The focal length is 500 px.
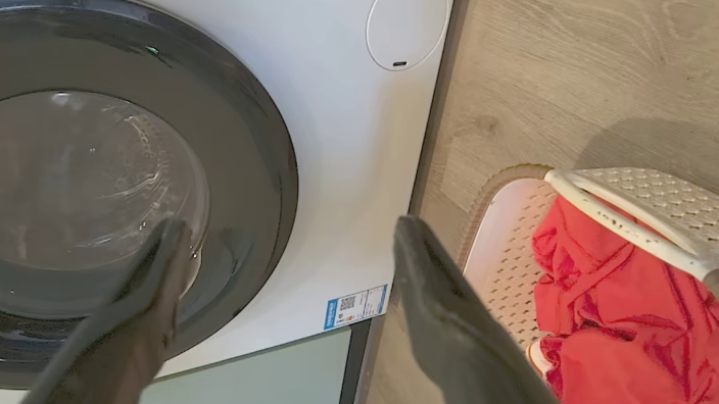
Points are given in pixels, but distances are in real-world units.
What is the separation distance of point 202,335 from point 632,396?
0.475m

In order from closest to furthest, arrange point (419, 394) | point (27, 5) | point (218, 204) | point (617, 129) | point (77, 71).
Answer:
point (27, 5) → point (77, 71) → point (617, 129) → point (218, 204) → point (419, 394)

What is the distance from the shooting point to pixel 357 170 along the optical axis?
67.4 cm

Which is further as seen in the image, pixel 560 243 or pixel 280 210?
pixel 280 210

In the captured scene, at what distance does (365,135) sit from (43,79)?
0.375 metres

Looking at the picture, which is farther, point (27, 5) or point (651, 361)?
point (651, 361)

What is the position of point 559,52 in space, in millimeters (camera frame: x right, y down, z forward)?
(201, -153, 531)

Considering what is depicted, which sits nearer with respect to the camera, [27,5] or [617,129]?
[27,5]

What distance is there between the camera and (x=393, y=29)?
22.87 inches

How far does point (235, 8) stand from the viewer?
47.8 centimetres

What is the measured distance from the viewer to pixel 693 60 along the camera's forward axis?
425mm

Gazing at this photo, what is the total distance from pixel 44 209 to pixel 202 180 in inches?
7.00

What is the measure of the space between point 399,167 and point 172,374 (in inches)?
17.55

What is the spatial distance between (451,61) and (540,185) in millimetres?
289

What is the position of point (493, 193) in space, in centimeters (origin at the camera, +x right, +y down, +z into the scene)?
(10.8, -0.8, 43.9)

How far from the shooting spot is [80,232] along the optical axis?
1.823 ft

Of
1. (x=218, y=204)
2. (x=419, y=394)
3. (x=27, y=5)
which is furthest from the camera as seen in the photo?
(x=419, y=394)

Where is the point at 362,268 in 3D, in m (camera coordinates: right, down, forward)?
(0.000, 0.100, 0.791)

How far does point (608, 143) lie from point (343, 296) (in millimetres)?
444

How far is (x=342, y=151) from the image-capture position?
642 mm

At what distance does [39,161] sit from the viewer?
0.485 meters

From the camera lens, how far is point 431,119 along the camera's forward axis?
2.390ft

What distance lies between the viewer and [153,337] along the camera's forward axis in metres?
0.087
